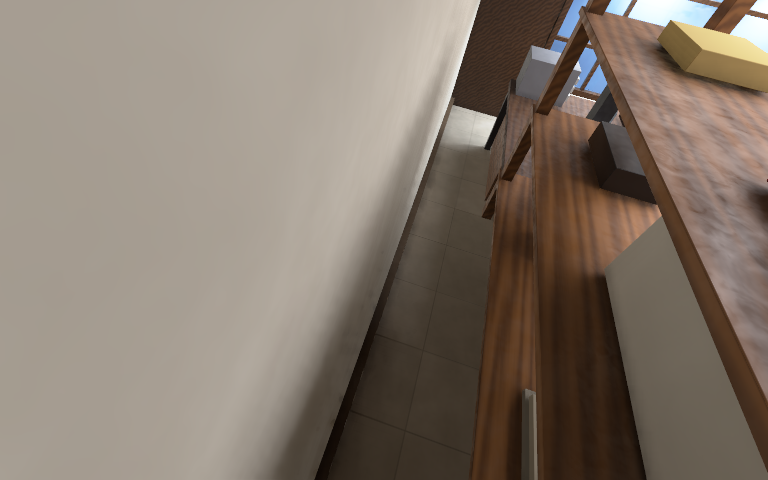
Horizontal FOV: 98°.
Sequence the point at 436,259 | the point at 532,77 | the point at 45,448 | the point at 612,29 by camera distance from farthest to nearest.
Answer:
1. the point at 532,77
2. the point at 436,259
3. the point at 612,29
4. the point at 45,448

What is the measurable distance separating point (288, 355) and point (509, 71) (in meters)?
4.230

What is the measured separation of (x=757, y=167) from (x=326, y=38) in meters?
0.709

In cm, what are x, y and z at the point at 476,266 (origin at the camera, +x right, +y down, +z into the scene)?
(69.4, 19.9, 252.4)

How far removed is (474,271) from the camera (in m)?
2.489

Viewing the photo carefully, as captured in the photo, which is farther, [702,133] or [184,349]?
[702,133]

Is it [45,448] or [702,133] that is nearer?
[45,448]

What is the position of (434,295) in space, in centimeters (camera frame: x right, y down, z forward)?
(34.5, 37.9, 229.8)

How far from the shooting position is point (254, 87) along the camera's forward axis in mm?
149

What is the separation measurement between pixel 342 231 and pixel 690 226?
42.0 centimetres

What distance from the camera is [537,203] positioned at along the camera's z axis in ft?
3.164

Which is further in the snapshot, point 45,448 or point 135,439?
point 135,439

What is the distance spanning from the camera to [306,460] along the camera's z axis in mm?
882

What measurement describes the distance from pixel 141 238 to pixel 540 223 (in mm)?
943

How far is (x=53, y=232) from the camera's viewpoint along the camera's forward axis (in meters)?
0.085

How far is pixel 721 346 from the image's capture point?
31.3 cm

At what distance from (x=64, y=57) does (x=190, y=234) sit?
0.073 metres

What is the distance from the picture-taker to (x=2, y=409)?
0.087 m

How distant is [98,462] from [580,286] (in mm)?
865

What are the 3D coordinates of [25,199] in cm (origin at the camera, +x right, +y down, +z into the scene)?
(-8.2, -0.9, 7.7)

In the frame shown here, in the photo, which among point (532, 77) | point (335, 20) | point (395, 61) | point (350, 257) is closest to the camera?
point (335, 20)

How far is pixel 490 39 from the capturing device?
3.600 metres

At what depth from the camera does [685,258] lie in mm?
385
